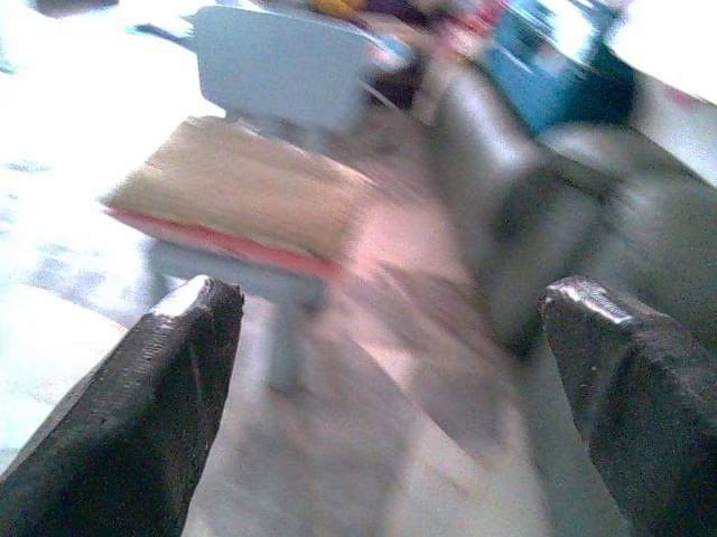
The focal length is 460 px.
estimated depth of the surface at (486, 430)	990mm.
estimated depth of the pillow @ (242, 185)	820mm.
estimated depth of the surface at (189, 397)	74mm.
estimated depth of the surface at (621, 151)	801mm.
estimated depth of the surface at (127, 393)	61mm.
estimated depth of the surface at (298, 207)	803mm.
